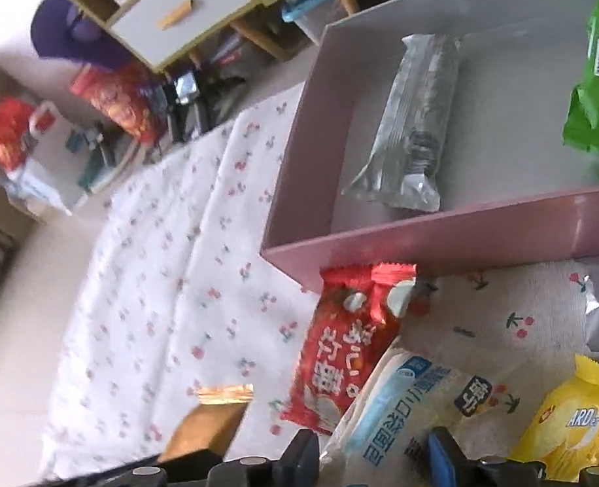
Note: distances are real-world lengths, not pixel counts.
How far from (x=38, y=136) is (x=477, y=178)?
1686 mm

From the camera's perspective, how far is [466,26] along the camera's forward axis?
0.957ft

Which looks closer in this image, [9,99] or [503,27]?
[503,27]

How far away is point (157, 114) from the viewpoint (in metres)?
1.345

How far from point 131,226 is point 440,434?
41.6cm

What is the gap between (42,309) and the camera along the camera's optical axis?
5.203 ft

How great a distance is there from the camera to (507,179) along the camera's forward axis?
224 mm

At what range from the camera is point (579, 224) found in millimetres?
162

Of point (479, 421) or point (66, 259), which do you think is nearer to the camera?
point (479, 421)

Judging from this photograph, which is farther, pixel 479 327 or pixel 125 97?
pixel 125 97

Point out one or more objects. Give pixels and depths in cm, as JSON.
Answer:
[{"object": "pink box", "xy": [535, 224], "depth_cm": 16.9}, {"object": "red packet", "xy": [344, 355], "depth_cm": 19.9}, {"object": "yellow packet", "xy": [587, 420], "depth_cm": 11.4}, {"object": "silver packet", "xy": [417, 126], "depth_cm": 23.9}]

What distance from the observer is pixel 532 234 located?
17.5cm

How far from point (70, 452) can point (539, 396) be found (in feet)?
1.187

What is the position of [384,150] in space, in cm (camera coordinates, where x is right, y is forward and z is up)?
(4.1, 24.1, 4.7)

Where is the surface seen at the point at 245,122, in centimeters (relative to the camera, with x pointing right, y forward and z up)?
(-4.8, 41.7, 10.5)

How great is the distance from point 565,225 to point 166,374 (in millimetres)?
257

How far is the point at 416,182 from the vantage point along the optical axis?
22.9cm

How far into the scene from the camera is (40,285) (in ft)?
5.626
